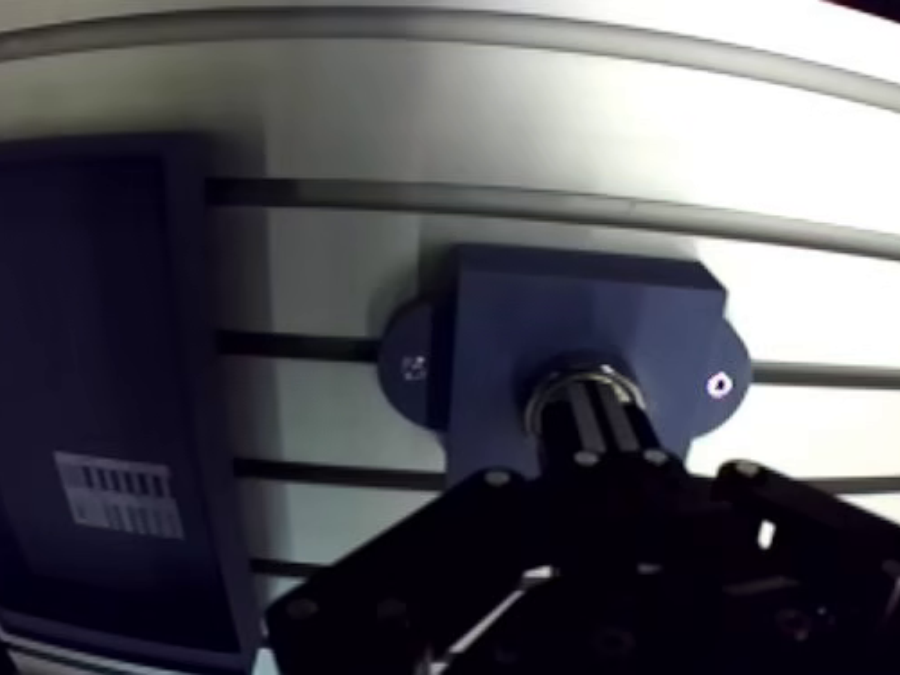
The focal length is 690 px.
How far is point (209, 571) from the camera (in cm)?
25.1
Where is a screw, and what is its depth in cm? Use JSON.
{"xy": [415, 372], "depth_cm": 20.8}
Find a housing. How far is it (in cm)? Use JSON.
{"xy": [500, 306], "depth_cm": 18.3}
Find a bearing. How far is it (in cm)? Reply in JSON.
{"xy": [563, 381], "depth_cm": 17.8}
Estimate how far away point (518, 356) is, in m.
0.189
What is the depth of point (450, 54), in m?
0.176
